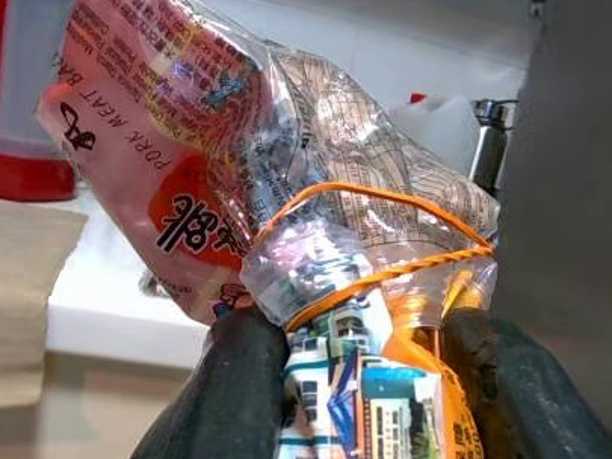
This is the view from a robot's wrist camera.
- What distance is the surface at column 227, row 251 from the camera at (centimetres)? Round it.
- About 11 centimetres.
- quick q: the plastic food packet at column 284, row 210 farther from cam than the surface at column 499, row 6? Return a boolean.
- False
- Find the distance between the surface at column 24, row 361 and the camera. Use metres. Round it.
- About 0.39 metres.
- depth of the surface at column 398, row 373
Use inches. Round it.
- About 3 inches.
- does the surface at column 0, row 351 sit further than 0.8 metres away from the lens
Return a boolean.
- False
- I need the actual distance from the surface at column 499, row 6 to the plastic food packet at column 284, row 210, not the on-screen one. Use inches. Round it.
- About 39 inches.
